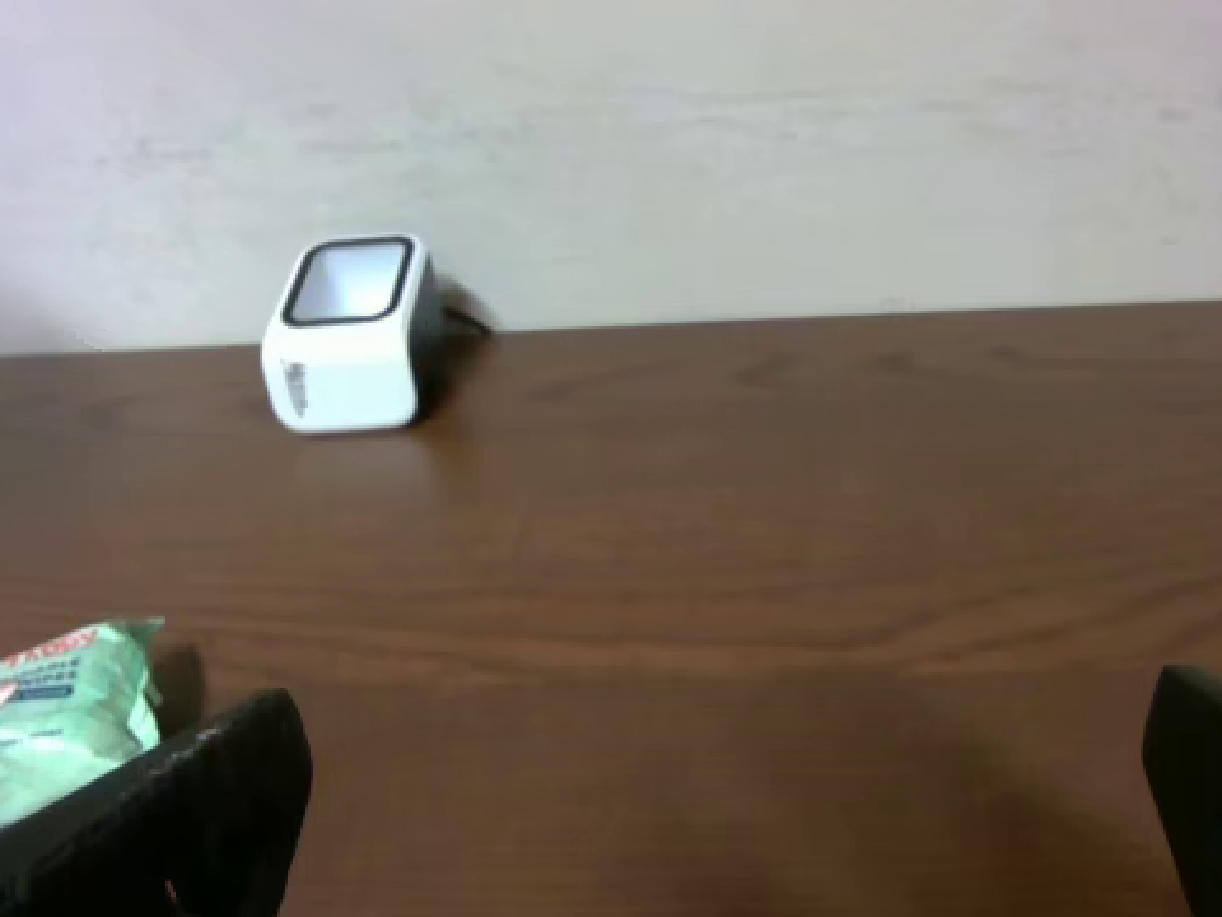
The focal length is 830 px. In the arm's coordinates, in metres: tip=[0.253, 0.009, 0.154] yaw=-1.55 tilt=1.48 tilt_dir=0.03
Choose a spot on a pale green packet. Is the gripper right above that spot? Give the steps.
Pale green packet: at (29, 727)
Spot straight below the gripper: below the image
Offset right in the image ≈ -0.237 m
Offset up in the image ≈ 0.125 m
Image right, in the arm's axes = (cos(yaw), sin(yaw)) = (cos(-1.55), sin(-1.55)) = (0.021, -1.000)
Image up, in the arm's axes = (-sin(yaw), cos(yaw)) = (1.000, 0.021)
Move = offset right × image right + offset up × image up = -0.237 × (0.021, -1.000) + 0.125 × (1.000, 0.021) = (0.120, 0.240) m
New position = tip + move = (0.253, 0.009) + (0.120, 0.240) = (0.373, 0.249) m
Distance to move = √(0.120² + 0.240²) = 0.268 m
Lined up (within 0.02 m)? 0.268 ≥ 0.02, so no
